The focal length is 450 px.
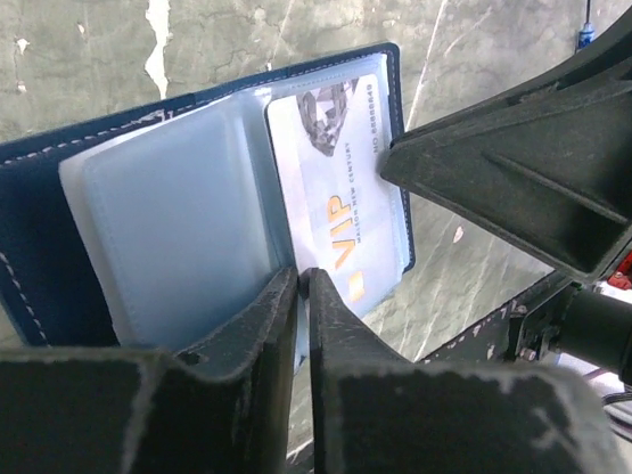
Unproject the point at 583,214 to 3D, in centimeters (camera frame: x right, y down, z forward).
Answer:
(9.0, -0.7, 14.7)

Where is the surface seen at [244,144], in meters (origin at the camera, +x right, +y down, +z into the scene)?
(-0.020, -0.026, 0.122)

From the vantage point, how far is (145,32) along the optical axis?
114 mm

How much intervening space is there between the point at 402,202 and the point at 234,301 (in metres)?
0.091

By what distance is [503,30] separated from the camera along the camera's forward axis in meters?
0.235

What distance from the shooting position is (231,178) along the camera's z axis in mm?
121

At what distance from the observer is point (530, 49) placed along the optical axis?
261mm

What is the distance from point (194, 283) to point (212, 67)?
2.47 inches

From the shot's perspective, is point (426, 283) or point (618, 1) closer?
point (426, 283)

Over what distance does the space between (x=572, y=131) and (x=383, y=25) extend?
0.082m

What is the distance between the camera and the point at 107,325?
0.398ft

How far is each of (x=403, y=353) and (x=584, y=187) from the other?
5.49 inches

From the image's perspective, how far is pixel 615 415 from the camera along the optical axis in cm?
64.5

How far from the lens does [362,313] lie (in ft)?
0.600

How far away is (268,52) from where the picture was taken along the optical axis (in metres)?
0.141

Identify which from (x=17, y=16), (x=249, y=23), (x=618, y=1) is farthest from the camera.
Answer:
(x=618, y=1)

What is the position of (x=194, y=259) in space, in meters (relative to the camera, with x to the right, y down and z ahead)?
(-0.032, 0.006, 0.118)

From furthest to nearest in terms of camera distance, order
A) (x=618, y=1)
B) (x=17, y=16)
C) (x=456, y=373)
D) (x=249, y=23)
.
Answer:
(x=618, y=1) > (x=249, y=23) > (x=17, y=16) > (x=456, y=373)

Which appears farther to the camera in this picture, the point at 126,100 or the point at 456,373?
the point at 126,100

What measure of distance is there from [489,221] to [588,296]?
0.301 m

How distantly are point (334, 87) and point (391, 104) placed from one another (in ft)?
0.123

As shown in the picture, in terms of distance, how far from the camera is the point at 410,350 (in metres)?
0.253

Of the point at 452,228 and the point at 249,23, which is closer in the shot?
the point at 249,23
